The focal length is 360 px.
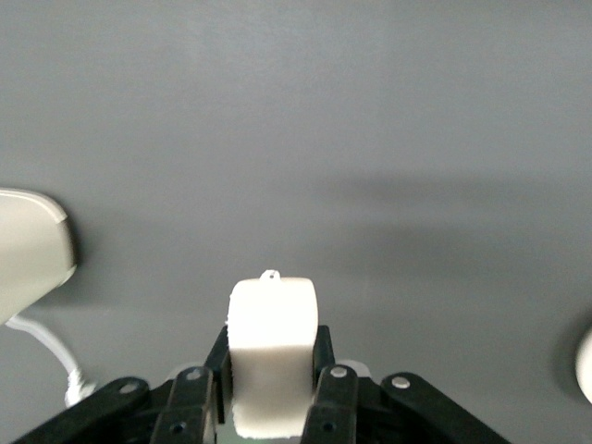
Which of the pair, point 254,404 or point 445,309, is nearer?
point 254,404

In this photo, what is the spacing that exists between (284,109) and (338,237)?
6.77 inches

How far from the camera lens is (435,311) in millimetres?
495

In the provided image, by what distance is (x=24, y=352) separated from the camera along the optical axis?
573 millimetres

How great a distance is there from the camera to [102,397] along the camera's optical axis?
0.107m

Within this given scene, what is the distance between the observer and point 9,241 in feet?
1.285

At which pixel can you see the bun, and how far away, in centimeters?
(270, 347), 13.8 centimeters

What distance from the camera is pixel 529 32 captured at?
372 mm

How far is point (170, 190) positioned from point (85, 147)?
11.7cm

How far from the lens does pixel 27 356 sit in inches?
22.62

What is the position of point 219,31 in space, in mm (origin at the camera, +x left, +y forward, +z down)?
(87, 392, -214)

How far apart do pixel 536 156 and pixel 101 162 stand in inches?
20.88

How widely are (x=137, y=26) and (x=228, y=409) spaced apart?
1.376 ft

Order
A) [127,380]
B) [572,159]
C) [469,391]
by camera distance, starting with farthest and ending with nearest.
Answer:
1. [469,391]
2. [572,159]
3. [127,380]

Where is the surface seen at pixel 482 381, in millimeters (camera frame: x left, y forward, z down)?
(-274, 531, 232)

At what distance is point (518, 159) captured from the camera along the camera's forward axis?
16.41 inches

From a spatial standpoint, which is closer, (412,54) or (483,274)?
(412,54)

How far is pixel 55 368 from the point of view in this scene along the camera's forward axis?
1.903 feet
